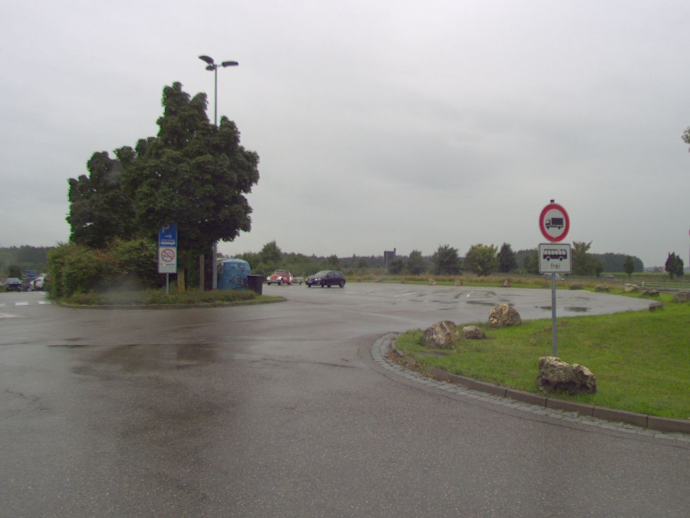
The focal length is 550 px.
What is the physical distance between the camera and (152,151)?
20433 mm

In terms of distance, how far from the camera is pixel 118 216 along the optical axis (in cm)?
2883

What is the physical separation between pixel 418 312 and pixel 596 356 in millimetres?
8431

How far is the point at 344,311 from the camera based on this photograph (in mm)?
18552

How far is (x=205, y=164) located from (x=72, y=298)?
23.8ft

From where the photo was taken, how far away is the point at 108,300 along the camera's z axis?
19.8 m

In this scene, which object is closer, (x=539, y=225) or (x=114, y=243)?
(x=539, y=225)

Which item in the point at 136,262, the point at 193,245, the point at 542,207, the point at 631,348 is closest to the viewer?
the point at 542,207

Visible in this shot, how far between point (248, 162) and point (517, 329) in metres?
13.0

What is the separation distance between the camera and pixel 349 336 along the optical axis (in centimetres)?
1135

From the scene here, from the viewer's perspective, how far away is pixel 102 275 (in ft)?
74.5

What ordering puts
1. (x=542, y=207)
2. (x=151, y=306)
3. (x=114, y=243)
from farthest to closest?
(x=114, y=243), (x=151, y=306), (x=542, y=207)

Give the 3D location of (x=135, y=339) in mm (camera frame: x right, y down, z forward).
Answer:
(-4275, 1602, 11572)

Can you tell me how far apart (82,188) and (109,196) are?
1587 millimetres

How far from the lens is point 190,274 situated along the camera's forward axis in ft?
81.5

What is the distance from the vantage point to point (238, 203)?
2075 cm

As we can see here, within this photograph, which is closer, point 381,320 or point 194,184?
point 381,320

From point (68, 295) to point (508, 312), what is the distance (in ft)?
58.2

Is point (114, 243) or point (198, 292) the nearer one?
point (198, 292)

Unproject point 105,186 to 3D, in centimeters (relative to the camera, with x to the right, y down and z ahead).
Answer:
(-1210, -357, 2875)

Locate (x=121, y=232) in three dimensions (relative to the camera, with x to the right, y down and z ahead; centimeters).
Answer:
(-1130, -133, 2878)

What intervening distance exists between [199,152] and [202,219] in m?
2.42

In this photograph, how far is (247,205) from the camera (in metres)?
22.7
